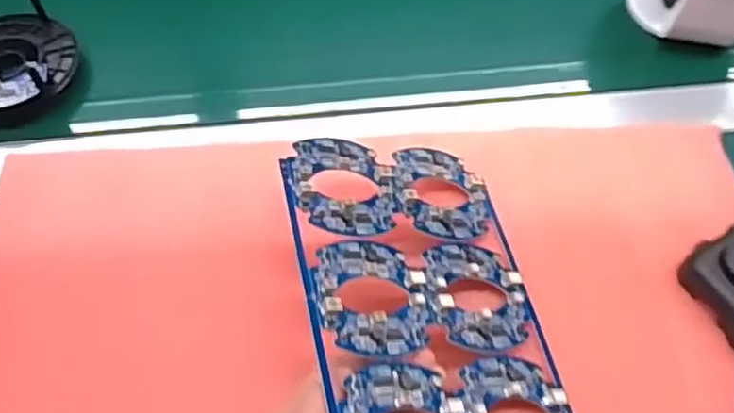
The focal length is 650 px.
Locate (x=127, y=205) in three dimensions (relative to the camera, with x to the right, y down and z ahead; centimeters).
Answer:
(-17.0, -0.1, 45.3)

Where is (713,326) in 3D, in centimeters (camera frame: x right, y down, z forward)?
(19.5, 6.9, 37.5)

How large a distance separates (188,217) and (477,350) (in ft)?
0.784

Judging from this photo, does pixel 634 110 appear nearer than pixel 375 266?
No

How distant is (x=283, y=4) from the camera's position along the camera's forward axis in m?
1.043

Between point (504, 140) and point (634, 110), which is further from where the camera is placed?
point (634, 110)

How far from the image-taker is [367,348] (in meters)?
0.314

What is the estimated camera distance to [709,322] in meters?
0.376

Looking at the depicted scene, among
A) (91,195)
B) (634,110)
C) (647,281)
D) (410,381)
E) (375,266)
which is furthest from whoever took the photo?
(634,110)

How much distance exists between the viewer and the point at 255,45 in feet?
3.454

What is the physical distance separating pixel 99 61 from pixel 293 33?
310 millimetres

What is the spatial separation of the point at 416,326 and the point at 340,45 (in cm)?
82.9

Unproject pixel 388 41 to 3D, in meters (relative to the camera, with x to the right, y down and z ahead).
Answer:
(0.032, -0.269, 1.095)

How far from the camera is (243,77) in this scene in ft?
3.458

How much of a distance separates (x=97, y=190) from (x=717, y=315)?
396 millimetres

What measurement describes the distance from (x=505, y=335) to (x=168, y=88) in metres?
0.787

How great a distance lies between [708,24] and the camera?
0.479 meters

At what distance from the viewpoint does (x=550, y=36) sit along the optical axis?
1.076m

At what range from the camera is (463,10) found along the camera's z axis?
1.087 metres

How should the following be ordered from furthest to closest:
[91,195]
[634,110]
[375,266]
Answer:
1. [634,110]
2. [91,195]
3. [375,266]

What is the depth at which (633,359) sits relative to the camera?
1.205ft

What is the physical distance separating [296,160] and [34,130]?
0.784 ft

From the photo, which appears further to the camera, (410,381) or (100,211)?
(100,211)
